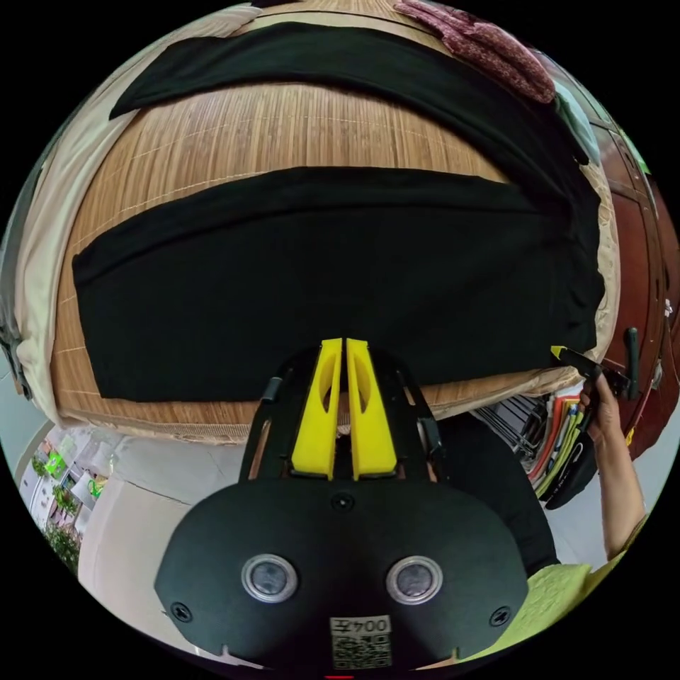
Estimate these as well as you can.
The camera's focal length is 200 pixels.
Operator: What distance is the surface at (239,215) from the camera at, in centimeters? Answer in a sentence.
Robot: Seen from the camera, the surface at (239,215) lies at a depth of 14 cm.
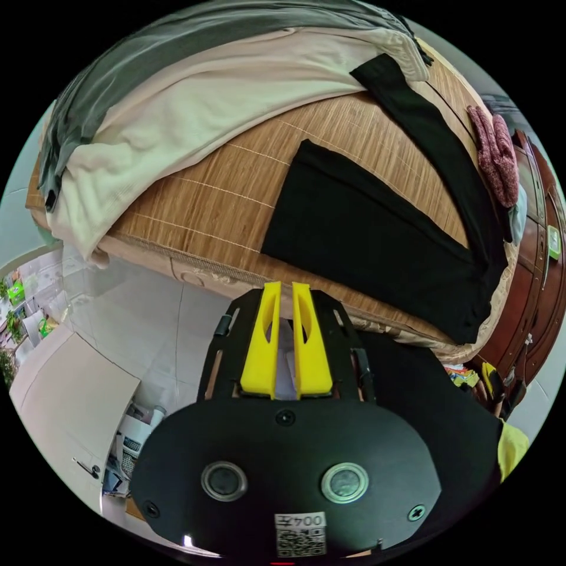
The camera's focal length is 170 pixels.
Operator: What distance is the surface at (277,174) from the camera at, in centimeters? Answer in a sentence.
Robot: Seen from the camera, the surface at (277,174) lies at a depth of 21 cm.
